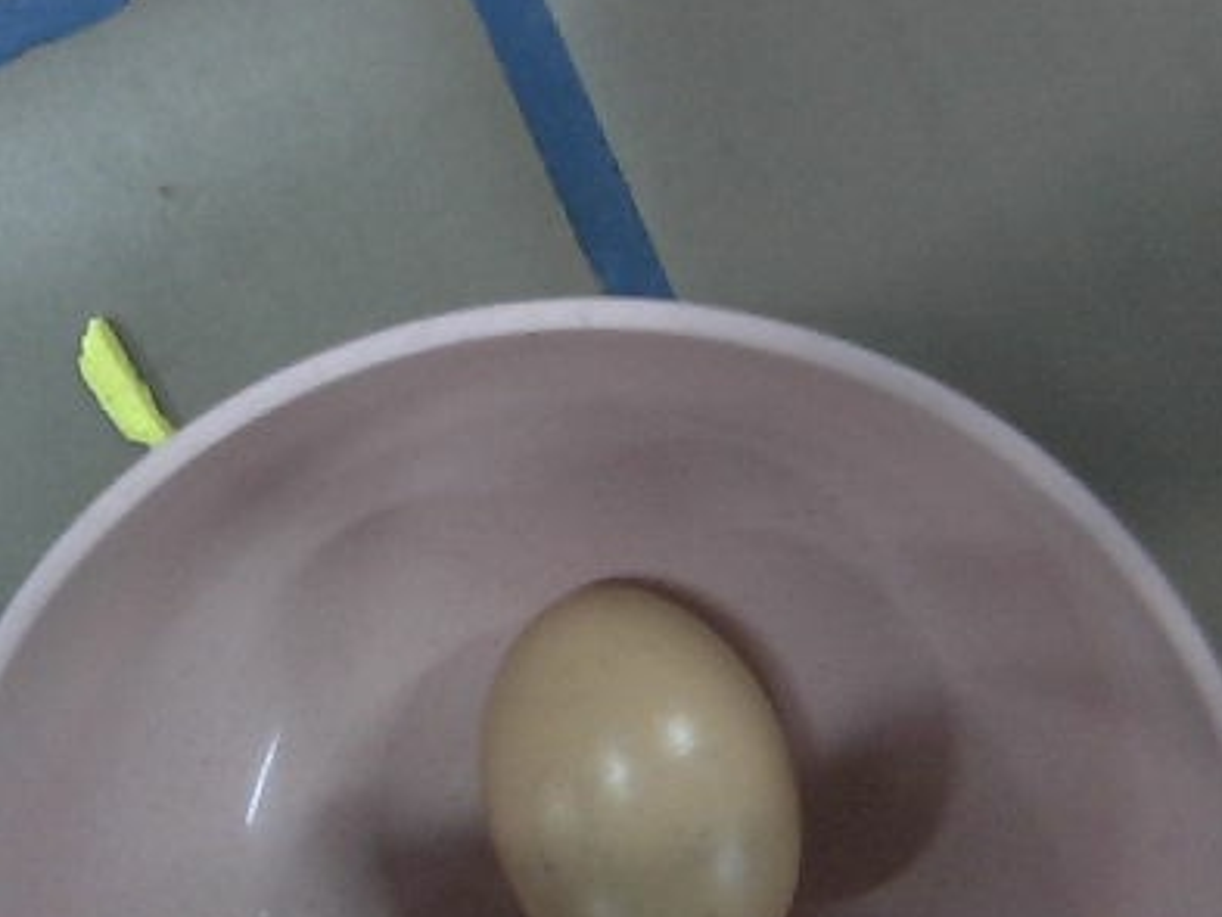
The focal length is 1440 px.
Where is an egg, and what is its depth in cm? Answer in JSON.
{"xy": [635, 756], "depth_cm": 18.7}
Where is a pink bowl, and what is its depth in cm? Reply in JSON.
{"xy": [206, 781], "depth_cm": 20.6}
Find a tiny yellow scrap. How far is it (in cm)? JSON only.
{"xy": [110, 374], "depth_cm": 21.2}
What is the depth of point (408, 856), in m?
0.217
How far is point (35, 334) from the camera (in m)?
0.212
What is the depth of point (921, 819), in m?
0.203
